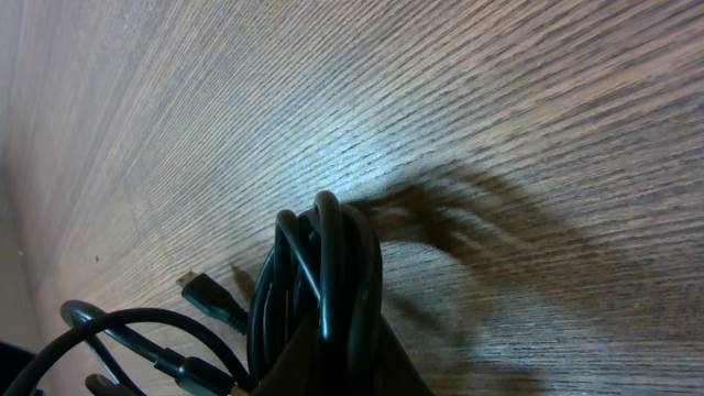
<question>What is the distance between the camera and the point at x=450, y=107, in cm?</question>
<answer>approx. 10.4 centimetres</answer>
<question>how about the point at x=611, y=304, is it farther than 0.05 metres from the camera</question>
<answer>yes</answer>
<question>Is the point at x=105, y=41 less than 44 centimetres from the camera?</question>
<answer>yes</answer>
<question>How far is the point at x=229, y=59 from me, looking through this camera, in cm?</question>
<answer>approx. 16.9 centimetres</answer>
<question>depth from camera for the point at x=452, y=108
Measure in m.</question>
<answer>approx. 0.103 metres</answer>
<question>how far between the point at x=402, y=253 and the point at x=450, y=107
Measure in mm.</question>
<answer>approx. 50 millimetres</answer>
